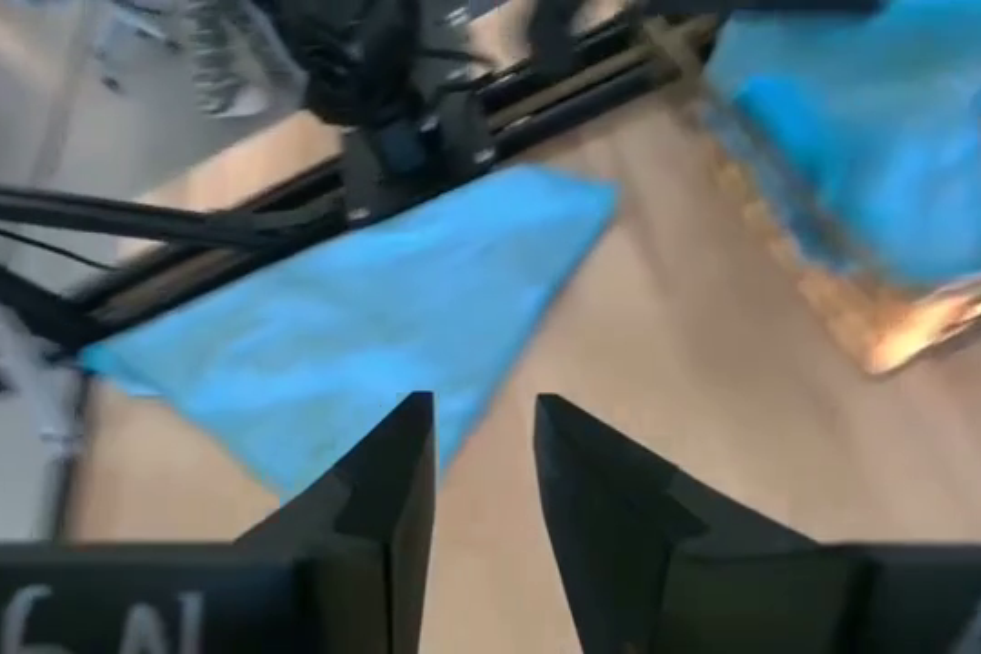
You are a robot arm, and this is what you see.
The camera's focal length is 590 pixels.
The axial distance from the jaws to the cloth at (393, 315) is 29.8 cm.
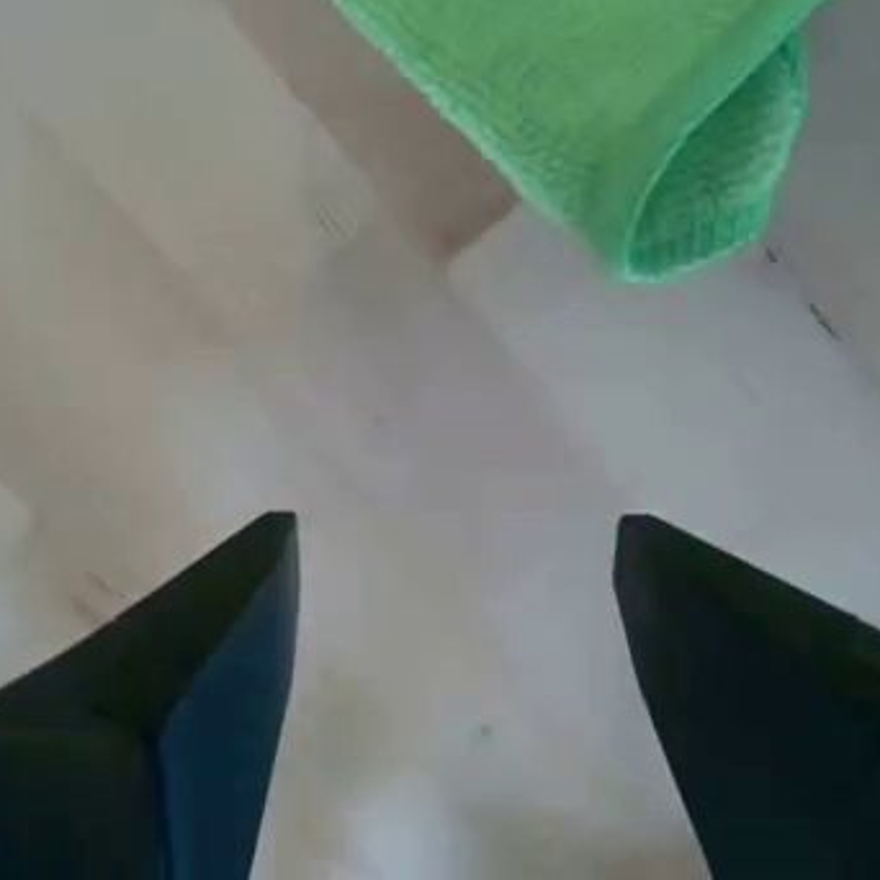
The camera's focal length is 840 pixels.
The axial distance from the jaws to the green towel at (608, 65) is 2.5 cm.
